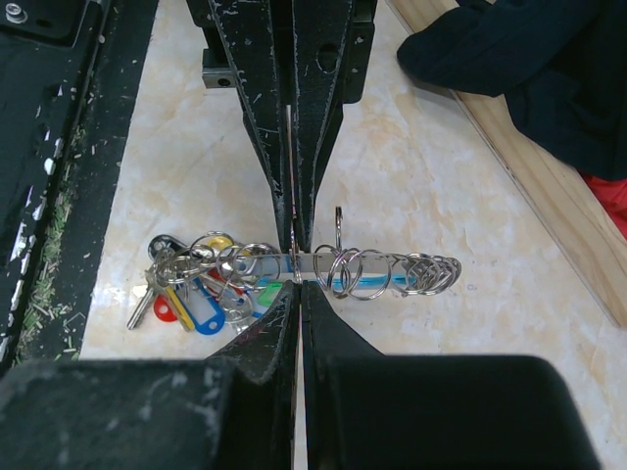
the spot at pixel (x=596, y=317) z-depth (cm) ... 39.0
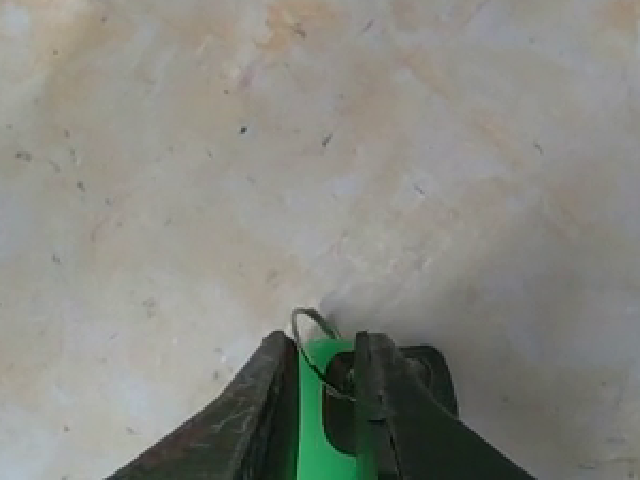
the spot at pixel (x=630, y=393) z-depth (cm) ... 14.5
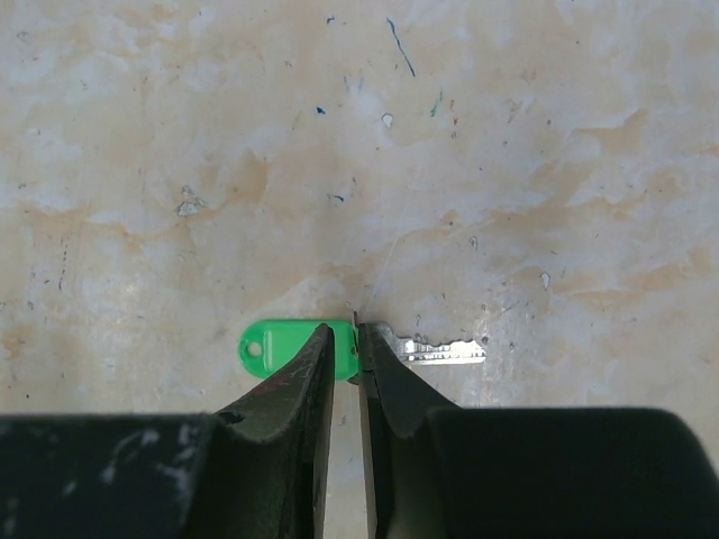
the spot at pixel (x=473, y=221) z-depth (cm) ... 16.5
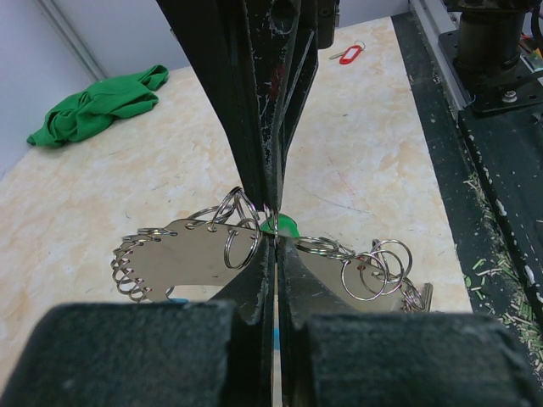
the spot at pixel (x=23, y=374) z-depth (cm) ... 3.1
